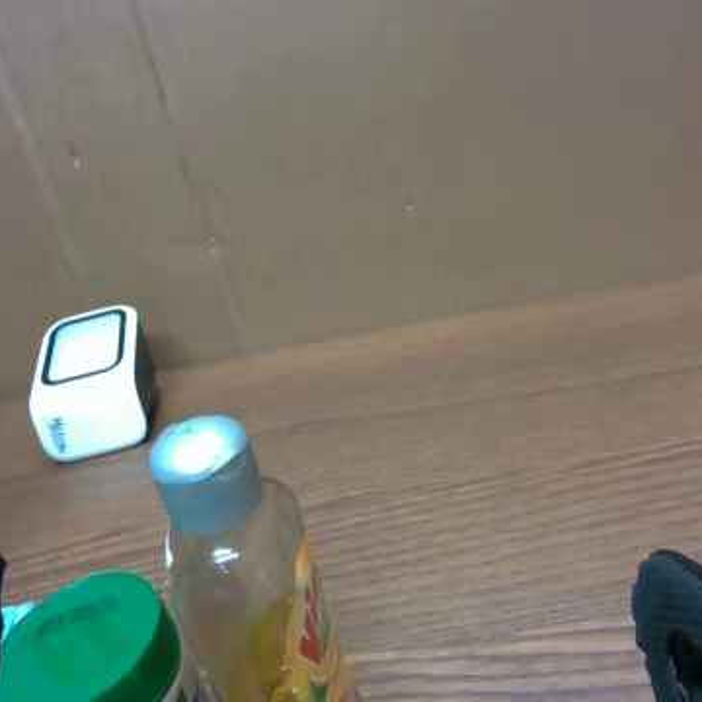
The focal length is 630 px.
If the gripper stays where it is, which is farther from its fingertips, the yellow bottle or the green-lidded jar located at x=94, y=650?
the green-lidded jar

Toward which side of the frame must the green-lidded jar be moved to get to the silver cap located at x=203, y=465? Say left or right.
right

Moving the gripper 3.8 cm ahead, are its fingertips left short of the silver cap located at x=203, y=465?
yes

